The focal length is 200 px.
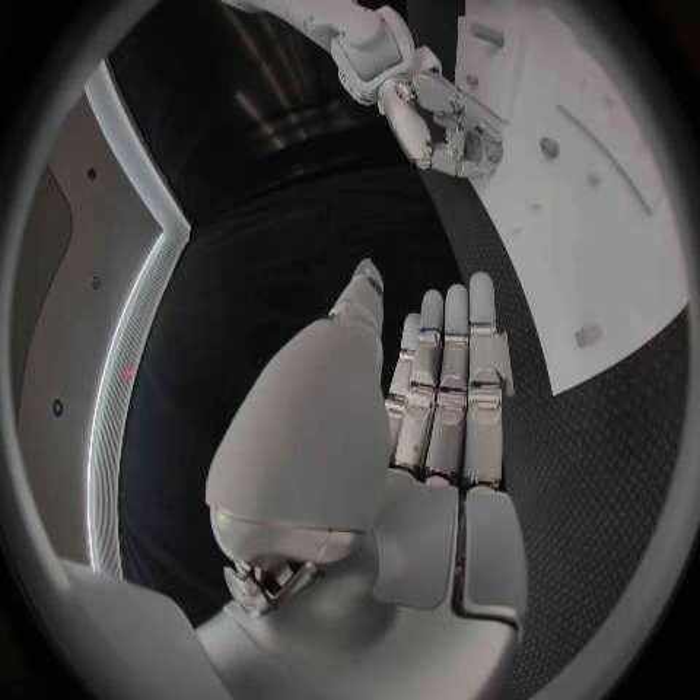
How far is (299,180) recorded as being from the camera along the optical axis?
1.241m

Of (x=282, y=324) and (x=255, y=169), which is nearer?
(x=282, y=324)

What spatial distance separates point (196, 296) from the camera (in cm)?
104.5

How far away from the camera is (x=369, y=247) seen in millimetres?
864

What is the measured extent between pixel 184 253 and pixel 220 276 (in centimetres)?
81.7

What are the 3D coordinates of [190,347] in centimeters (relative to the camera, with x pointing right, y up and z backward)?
(-91.4, 1.3, -90.5)

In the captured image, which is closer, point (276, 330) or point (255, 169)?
point (276, 330)

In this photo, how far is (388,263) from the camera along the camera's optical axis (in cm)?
81.2

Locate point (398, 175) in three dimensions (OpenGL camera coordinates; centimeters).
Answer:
(28.3, 86.6, -103.8)

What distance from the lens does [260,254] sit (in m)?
1.017

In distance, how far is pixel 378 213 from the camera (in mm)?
937

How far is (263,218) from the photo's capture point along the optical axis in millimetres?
1157

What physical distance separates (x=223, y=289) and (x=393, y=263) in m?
0.929

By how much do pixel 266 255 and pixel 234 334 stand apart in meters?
0.395

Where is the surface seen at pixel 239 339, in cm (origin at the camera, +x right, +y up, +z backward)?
(-52.4, 4.4, -84.1)

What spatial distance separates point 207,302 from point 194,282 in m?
0.312

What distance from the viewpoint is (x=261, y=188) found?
1267 millimetres

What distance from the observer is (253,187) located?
1244mm

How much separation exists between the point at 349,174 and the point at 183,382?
56.14 inches

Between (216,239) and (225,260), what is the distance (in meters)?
0.322

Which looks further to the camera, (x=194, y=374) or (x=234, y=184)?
(x=234, y=184)
